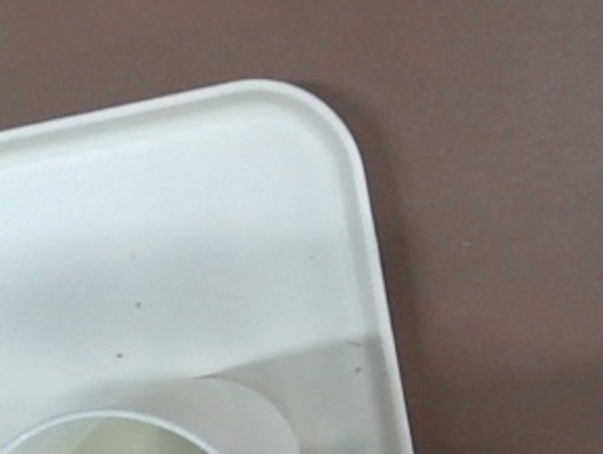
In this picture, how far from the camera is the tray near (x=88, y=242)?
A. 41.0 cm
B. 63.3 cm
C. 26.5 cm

C

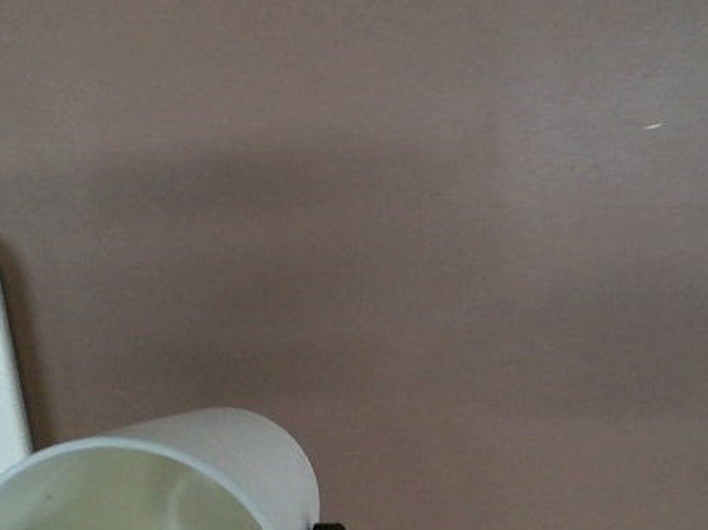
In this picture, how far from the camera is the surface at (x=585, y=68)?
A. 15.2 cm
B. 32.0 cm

B

